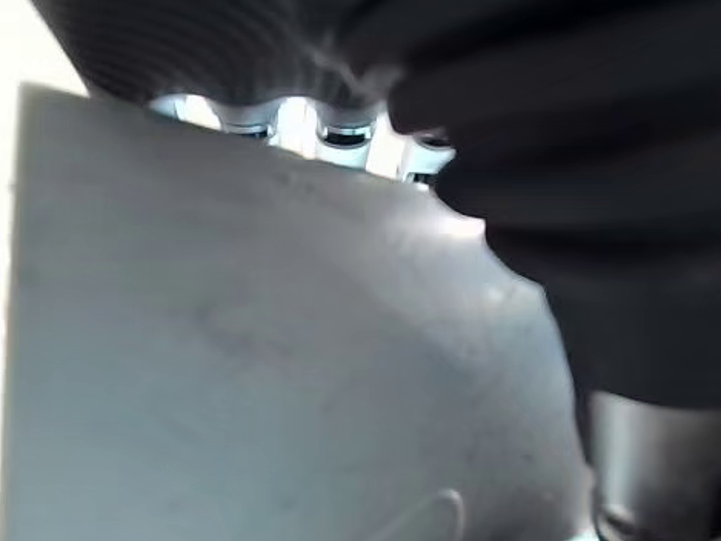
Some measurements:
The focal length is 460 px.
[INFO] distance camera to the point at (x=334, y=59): 2.8 in
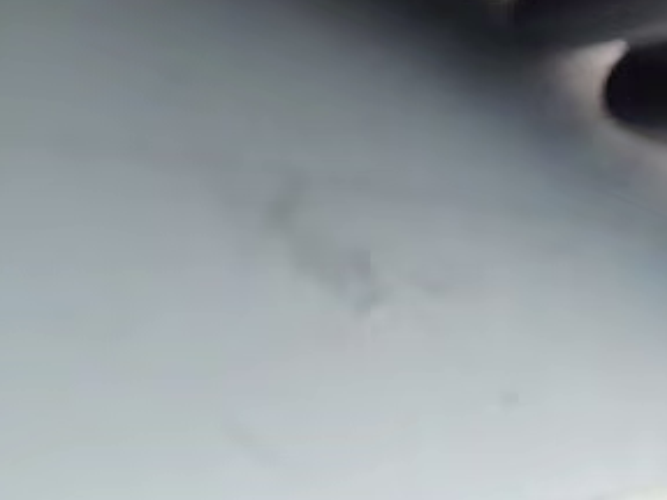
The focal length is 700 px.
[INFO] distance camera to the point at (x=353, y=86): 2.5 in
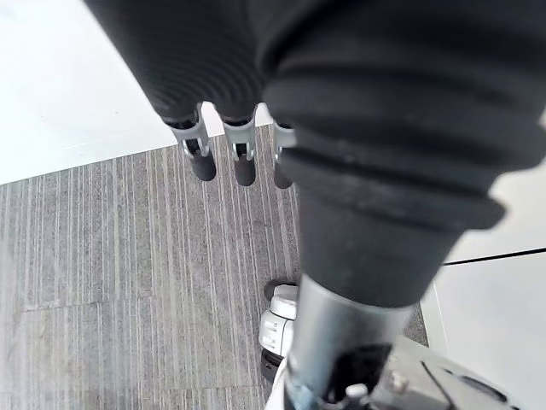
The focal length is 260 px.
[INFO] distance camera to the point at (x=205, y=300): 22.7 in
